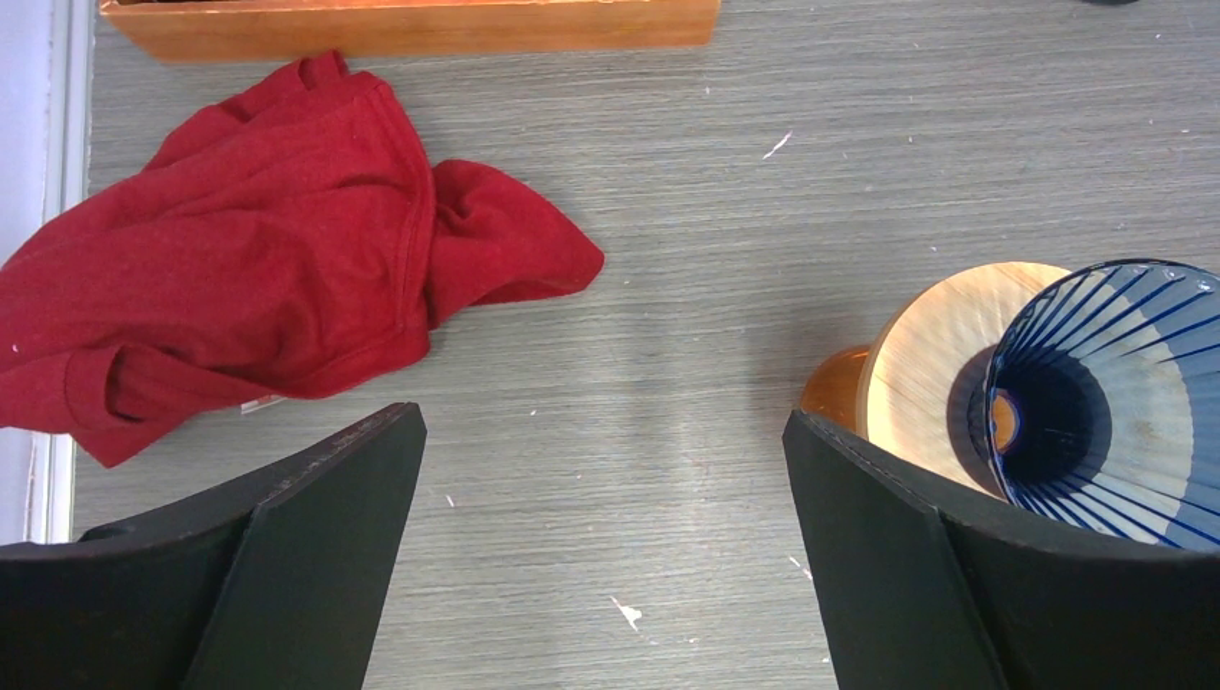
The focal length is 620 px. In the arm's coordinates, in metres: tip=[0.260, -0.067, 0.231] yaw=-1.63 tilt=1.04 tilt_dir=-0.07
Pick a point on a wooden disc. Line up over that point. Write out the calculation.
Wooden disc: pixel (943, 334)
Going straight down, the gripper lands at: (600, 441)
Gap right in the image ≈ 0.127 m
Gap up in the image ≈ 0.036 m
Image right, in the arm's axes = (cos(yaw), sin(yaw)) = (cos(-1.63), sin(-1.63)) = (-0.059, -0.998)
Image up, in the arm's axes = (-sin(yaw), cos(yaw)) = (0.998, -0.059)
Move = gap right × image right + gap up × image up = 0.127 × (-0.059, -0.998) + 0.036 × (0.998, -0.059) = (0.028, -0.129) m
Goal = tip + move = (0.260, -0.067) + (0.028, -0.129) = (0.288, -0.196) m
Length of the move = √(0.028² + (-0.129)²) = 0.132 m
Already lined up (within 0.02 m)? 0.132 ≥ 0.02, so no
